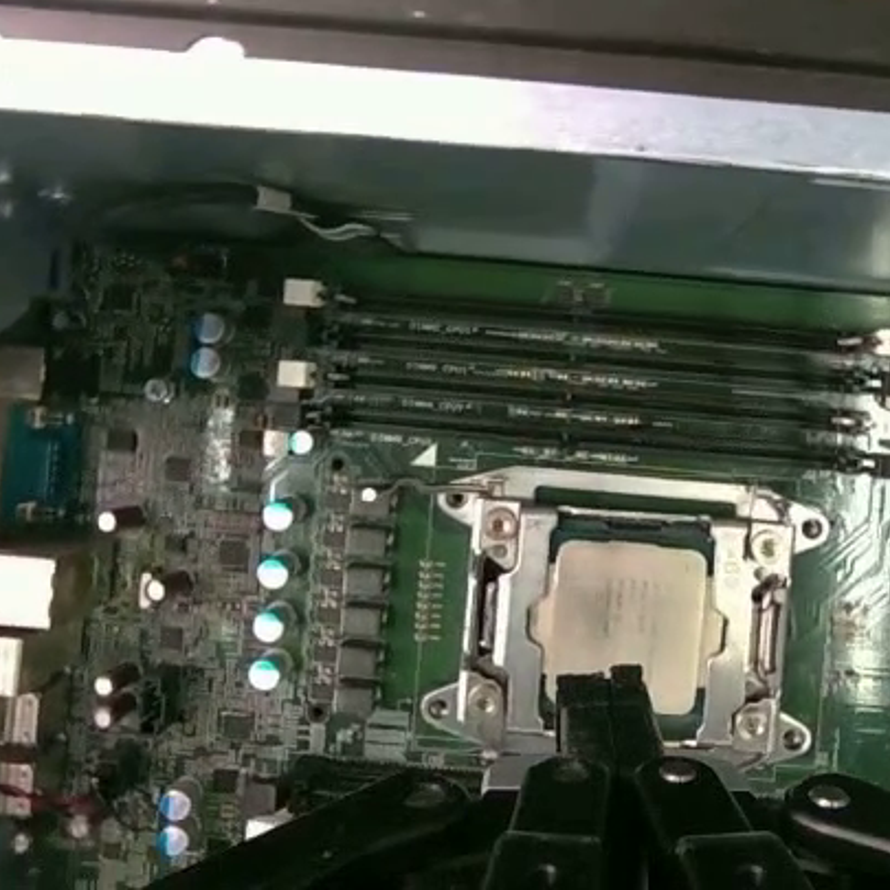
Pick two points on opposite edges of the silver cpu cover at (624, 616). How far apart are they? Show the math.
Actual span ≈ 8.2 cm
Edge pixels: (467, 605), (785, 628)
Span in the image = √((785 − 467)² + (628 − 605)²) = 319 px
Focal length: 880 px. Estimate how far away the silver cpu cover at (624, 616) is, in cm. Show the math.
Distance from the camera = focal length × actual span / span in the image = 880 × 8.2 / 319 = 22.6 cm
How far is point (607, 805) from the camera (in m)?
0.104
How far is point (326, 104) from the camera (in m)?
0.083
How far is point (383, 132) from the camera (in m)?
0.083
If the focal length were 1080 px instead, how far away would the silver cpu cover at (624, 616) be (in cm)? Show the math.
Distance from the camera = focal length × actual span / span in the image = 1080 × 8.2 / 319 = 27.8 cm
